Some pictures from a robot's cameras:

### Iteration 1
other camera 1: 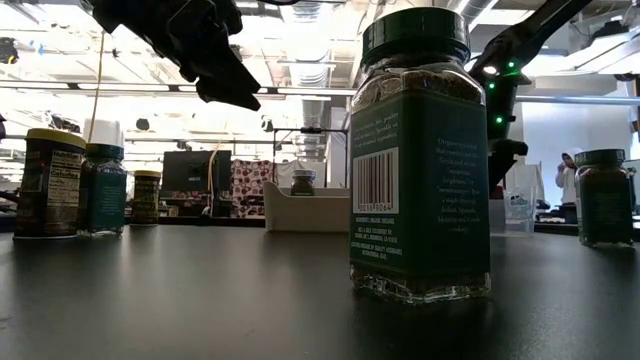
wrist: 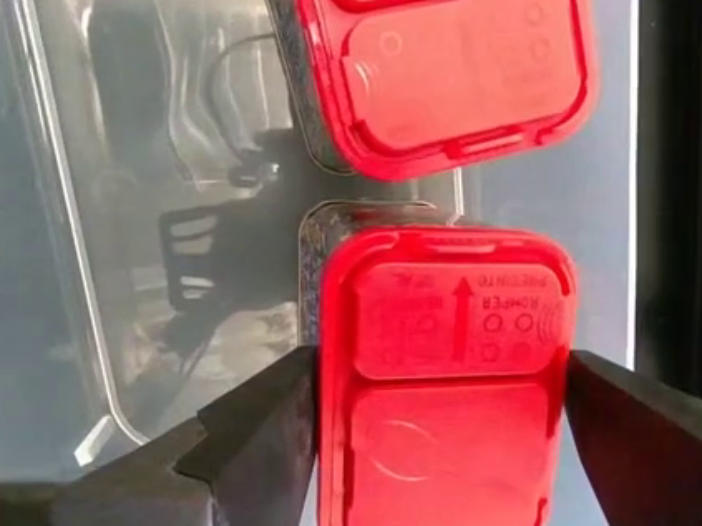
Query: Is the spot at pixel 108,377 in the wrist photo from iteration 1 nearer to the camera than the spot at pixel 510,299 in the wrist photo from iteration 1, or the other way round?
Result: spot at pixel 510,299 in the wrist photo from iteration 1

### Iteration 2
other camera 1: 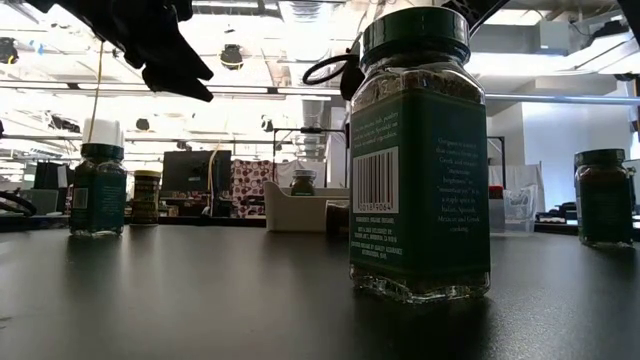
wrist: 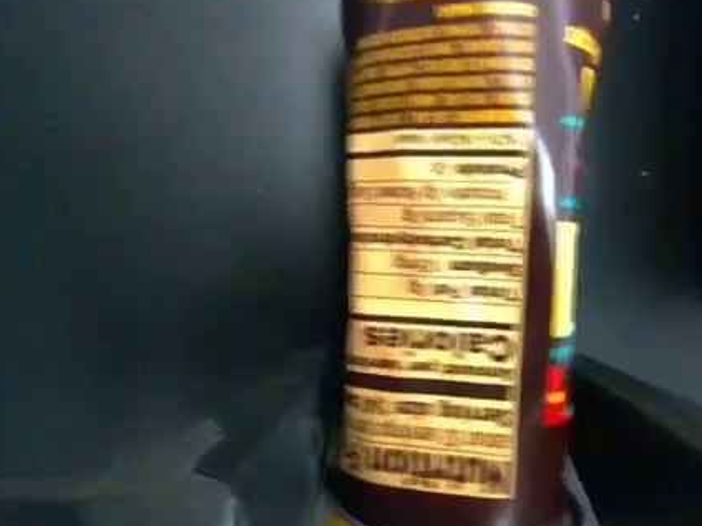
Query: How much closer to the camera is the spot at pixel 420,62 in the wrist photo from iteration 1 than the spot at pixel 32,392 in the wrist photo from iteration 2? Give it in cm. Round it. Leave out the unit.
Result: 4
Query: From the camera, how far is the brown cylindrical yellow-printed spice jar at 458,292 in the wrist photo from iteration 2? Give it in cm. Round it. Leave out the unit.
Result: 8

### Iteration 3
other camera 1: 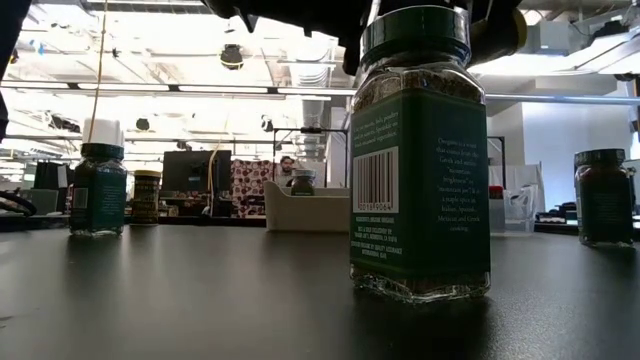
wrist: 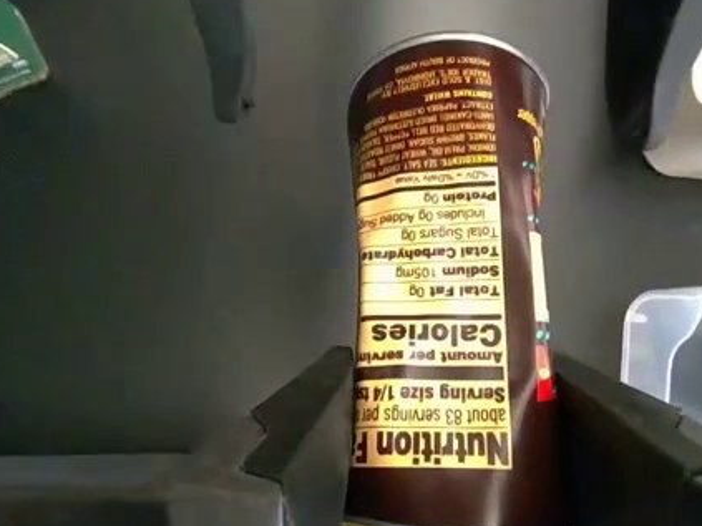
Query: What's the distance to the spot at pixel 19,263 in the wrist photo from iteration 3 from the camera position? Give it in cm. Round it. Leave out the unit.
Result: 33
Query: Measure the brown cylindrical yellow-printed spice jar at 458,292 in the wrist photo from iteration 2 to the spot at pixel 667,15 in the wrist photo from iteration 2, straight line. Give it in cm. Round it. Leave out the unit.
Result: 11
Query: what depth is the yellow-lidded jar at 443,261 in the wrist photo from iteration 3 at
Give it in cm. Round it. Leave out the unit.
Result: 10
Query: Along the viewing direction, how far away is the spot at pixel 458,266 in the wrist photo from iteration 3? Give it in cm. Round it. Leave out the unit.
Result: 10
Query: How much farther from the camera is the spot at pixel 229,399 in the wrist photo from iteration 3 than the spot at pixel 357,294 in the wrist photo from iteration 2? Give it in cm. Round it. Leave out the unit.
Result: 24
